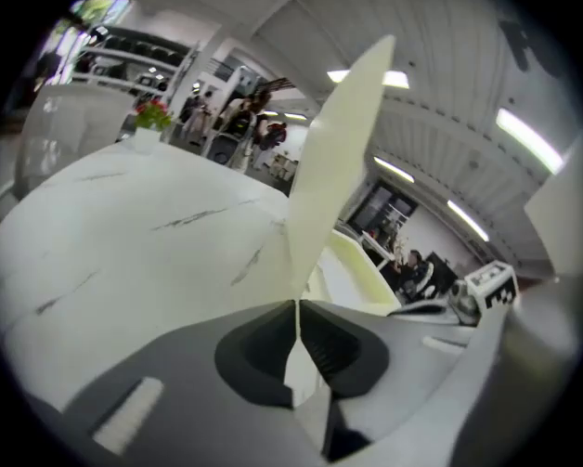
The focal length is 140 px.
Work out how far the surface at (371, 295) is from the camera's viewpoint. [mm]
327 mm

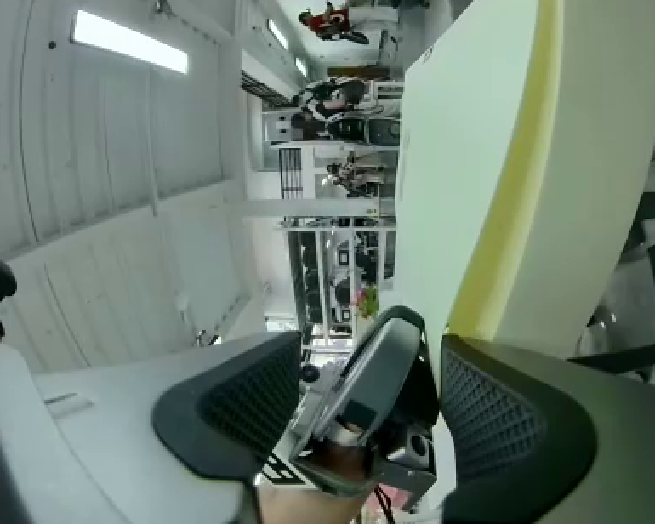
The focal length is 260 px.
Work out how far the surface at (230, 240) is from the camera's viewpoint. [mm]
4053 mm

